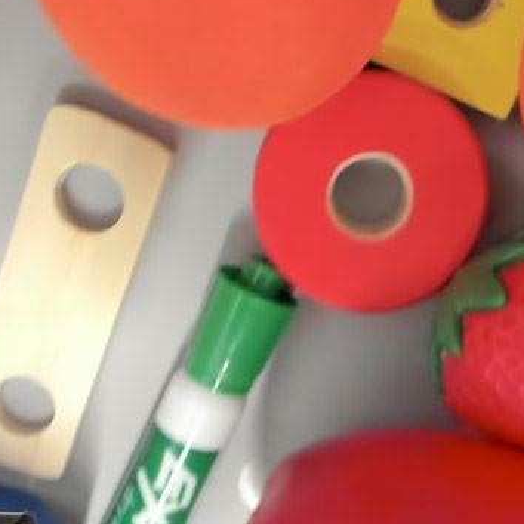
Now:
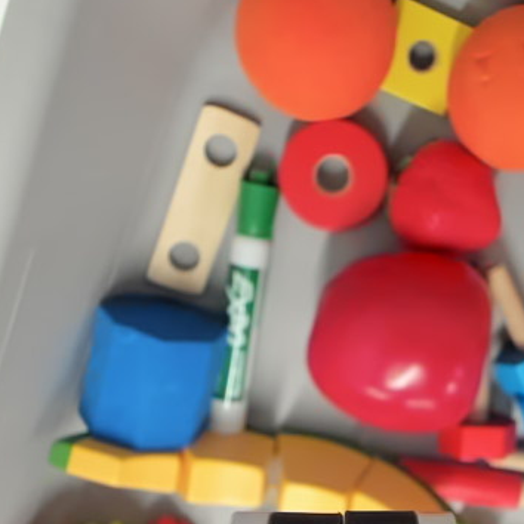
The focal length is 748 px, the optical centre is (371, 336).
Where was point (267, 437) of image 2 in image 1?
out of view
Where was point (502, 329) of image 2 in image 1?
out of view
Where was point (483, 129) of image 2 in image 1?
out of view
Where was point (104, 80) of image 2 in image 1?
out of view
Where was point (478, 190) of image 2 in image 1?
out of view
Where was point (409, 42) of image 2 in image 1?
out of view
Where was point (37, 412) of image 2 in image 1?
out of view
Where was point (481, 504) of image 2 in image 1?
out of view
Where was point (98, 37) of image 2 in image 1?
out of view
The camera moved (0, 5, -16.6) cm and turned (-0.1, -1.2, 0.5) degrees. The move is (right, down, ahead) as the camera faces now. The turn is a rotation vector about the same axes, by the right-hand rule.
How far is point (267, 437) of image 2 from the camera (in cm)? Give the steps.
Same point in image 1: out of view, so can't triangulate
Depth ≈ 36.6 cm
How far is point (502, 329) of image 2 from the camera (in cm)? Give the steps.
Same point in image 1: out of view, so can't triangulate
Depth ≈ 34.9 cm
